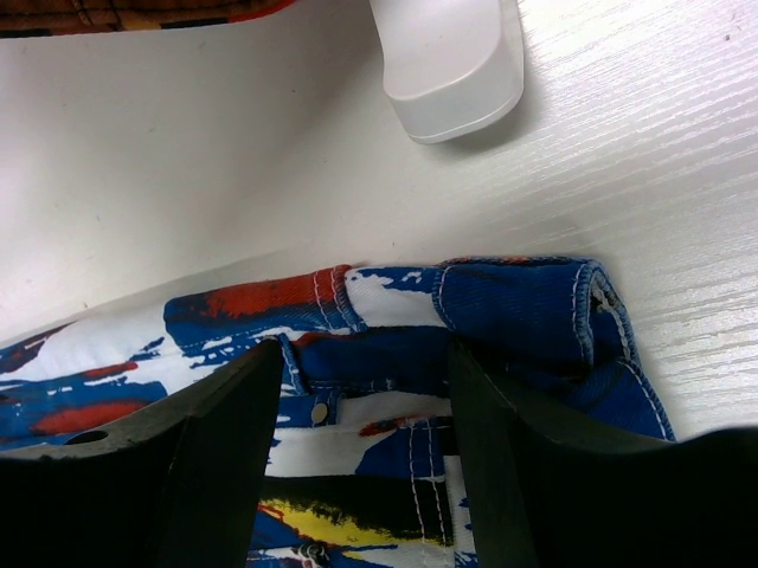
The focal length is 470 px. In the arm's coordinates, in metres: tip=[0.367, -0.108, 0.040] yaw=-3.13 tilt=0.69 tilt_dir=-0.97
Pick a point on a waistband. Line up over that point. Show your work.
Waistband: pixel (509, 309)
Where the gripper would land: (369, 343)
Gap right in the image ≈ 0.043 m
Gap up in the image ≈ 0.021 m
Image right, in the arm's axes = (cos(yaw), sin(yaw)) = (cos(-3.13), sin(-3.13)) = (-1.000, -0.012)
Image up, in the arm's axes = (-sin(yaw), cos(yaw)) = (0.012, -1.000)
Move = gap right × image right + gap up × image up = 0.043 × (-1.000, -0.012) + 0.021 × (0.012, -1.000) = (-0.043, -0.022) m
Target = tip + move = (0.367, -0.108) + (-0.043, -0.022) = (0.324, -0.130) m
Length of the move = √((-0.043)² + (-0.022)²) = 0.048 m
Already lined up (within 0.02 m)? 0.048 ≥ 0.02, so no
